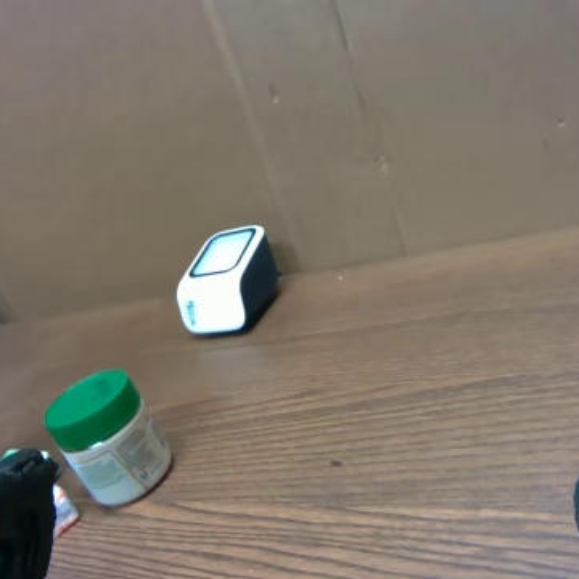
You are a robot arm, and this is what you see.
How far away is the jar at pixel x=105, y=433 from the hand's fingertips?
roughly 32.4cm
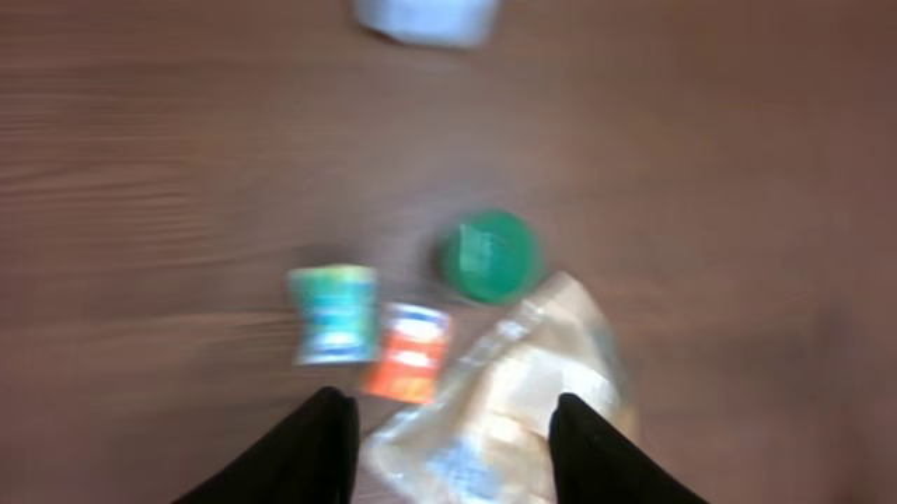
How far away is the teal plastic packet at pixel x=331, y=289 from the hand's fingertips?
roughly 26.9cm
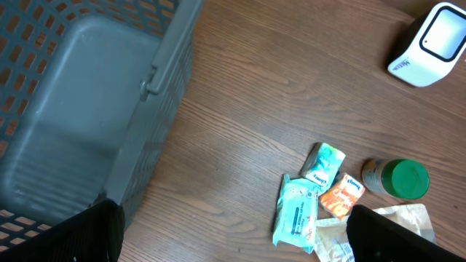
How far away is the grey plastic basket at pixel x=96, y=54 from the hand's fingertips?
roughly 44.9cm
